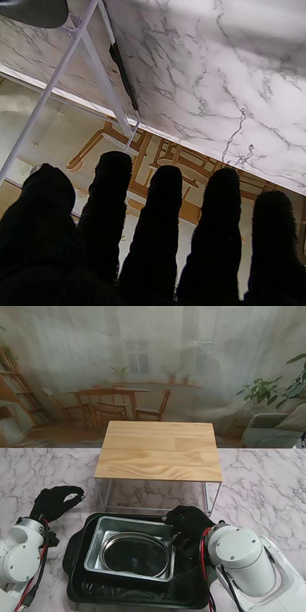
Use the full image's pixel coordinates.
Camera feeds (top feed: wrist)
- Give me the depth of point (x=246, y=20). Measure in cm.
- ~14.2cm
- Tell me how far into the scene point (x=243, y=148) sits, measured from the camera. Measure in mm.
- ~336mm
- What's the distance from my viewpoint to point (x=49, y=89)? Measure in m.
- ~0.160m
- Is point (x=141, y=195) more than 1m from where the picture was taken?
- no
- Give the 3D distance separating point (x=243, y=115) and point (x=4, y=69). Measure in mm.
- ~479mm
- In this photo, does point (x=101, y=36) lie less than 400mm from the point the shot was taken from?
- yes
